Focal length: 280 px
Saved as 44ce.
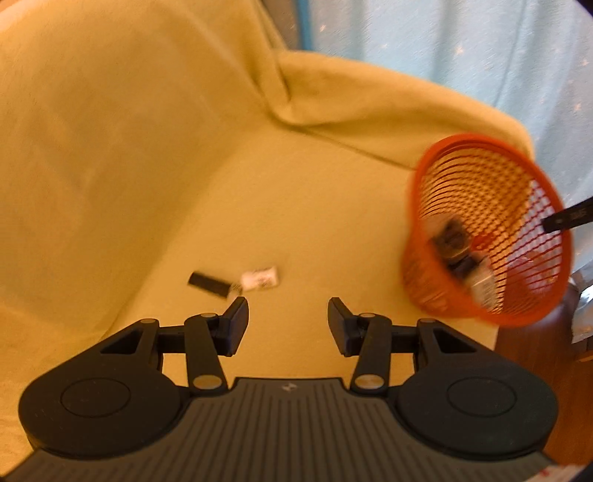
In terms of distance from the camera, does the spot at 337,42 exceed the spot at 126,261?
yep
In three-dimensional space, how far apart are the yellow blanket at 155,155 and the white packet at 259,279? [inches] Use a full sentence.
A string stretched from the yellow blanket at 155,155 to the white packet at 259,279 would measure 8.1 inches.
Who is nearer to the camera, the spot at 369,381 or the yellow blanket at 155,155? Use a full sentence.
Between the spot at 369,381 and the yellow blanket at 155,155, the one that comes first in depth is the spot at 369,381.
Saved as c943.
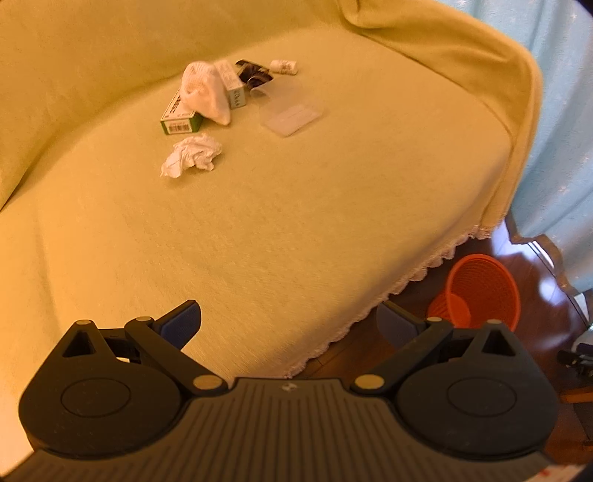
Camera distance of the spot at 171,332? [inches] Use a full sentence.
The range from the camera to the spot at 171,332 is 4.2 inches.
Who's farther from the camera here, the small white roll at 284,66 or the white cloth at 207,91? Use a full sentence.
Of the small white roll at 284,66 and the white cloth at 207,91, the more distant from the viewpoint is the small white roll.
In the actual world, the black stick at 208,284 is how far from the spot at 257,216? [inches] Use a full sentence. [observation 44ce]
The black stick at 208,284 and the spot at 257,216 are 5.0 inches apart.
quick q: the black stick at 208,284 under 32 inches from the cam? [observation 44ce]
yep
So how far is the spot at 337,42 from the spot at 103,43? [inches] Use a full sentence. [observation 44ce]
Measured point to point, the spot at 337,42 and the spot at 103,43 are 16.9 inches apart.
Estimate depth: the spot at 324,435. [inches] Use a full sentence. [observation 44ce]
The distance from the camera to the spot at 324,435 is 1.8 inches.
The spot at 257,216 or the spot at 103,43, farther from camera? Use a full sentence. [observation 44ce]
When the spot at 257,216 and the spot at 103,43 are compared by camera distance, the farther is the spot at 257,216.
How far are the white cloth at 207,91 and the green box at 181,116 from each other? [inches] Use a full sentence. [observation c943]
The vector from the white cloth at 207,91 to the green box at 181,116 has a length of 2.2 inches.
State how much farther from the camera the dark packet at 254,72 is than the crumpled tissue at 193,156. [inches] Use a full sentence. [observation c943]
Relative to the crumpled tissue at 193,156, the dark packet at 254,72 is further back by 2.9 inches.
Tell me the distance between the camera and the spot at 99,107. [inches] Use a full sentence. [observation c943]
The spot at 99,107 has a depth from the camera of 16.0 inches.
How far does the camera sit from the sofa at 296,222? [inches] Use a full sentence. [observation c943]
The sofa at 296,222 has a depth from the camera of 11.9 inches.
